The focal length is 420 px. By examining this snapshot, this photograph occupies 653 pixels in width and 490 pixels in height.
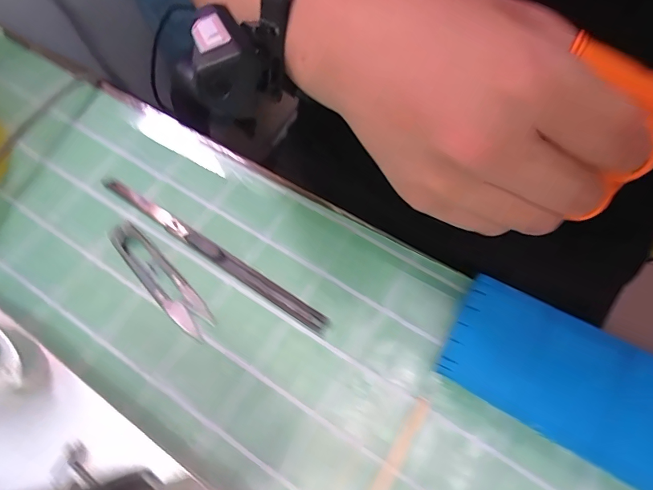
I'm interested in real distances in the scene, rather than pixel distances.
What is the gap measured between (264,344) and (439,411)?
0.113m

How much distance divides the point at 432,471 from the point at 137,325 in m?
0.203

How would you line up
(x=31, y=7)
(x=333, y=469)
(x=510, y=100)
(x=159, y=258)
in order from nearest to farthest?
(x=510, y=100) → (x=333, y=469) → (x=159, y=258) → (x=31, y=7)

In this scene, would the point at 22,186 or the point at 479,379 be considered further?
the point at 22,186

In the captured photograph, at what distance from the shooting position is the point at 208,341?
26.9 cm

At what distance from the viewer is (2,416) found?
24.2cm

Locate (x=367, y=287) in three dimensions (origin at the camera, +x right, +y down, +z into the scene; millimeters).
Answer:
(27, 28, 281)

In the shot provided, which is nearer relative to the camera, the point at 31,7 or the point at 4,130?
the point at 4,130

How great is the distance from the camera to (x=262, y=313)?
278 millimetres

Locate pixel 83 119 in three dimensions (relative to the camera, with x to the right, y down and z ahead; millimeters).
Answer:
(-199, -103, 346)

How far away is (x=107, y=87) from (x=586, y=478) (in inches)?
17.28

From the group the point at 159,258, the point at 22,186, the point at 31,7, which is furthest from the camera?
the point at 31,7

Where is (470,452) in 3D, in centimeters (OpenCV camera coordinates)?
(8.1, 11.7, 23.9)

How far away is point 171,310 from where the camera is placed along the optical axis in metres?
0.276

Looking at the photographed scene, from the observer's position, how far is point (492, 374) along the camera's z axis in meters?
0.238

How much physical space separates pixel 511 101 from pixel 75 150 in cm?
33.5

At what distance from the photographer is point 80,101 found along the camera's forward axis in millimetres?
351

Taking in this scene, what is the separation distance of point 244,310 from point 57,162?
7.82 inches

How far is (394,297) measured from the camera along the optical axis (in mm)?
274

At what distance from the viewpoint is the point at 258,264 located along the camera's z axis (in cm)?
29.1

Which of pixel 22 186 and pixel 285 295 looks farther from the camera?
pixel 22 186

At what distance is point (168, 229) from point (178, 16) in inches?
12.98

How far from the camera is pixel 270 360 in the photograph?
266 mm
